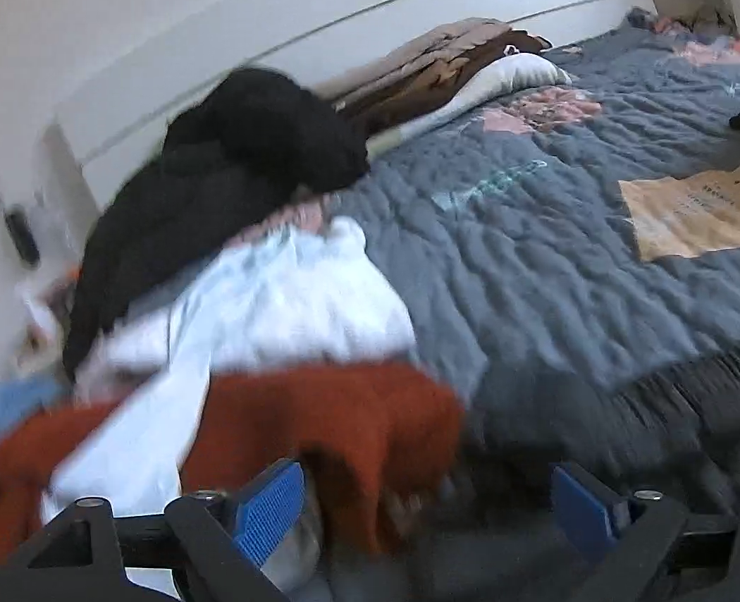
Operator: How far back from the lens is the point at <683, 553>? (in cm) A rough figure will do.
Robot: 7 cm
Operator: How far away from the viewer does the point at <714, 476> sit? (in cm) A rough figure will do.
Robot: 24 cm
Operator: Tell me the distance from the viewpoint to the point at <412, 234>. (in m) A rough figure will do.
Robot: 0.66 m
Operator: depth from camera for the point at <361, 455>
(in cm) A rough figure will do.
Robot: 31 cm
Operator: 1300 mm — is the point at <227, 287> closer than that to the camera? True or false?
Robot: true
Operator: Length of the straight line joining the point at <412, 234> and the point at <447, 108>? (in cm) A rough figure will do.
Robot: 45 cm
